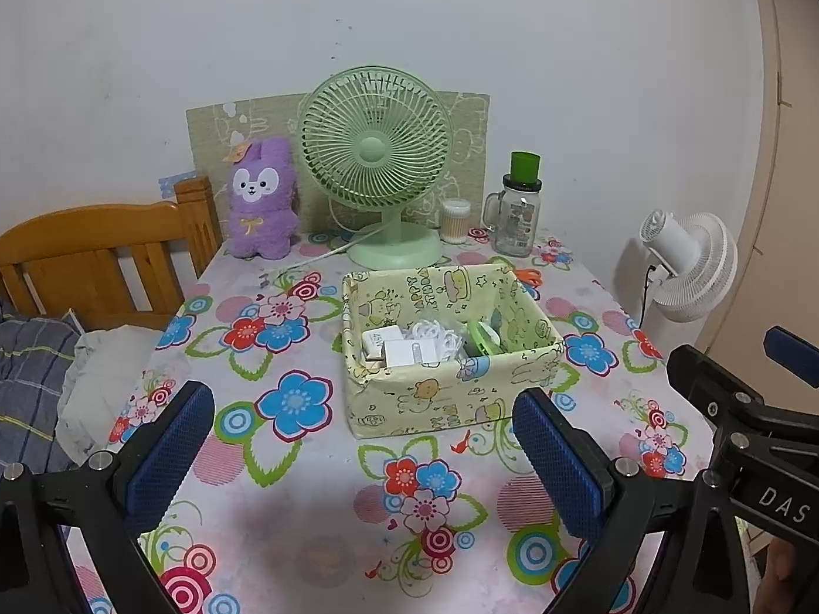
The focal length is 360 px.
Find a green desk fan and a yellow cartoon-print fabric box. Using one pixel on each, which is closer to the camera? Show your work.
Green desk fan: pixel (374, 135), depth ≈ 43.9 cm
Yellow cartoon-print fabric box: pixel (446, 394), depth ≈ 28.5 cm
Depths: 28.5 < 43.9
Closer to the camera: yellow cartoon-print fabric box
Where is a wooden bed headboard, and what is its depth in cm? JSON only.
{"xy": [65, 251], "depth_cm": 69.1}
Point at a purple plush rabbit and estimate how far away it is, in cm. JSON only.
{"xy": [264, 219], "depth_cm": 61.5}
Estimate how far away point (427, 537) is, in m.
0.235
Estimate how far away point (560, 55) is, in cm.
54.8
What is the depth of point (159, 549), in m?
0.211
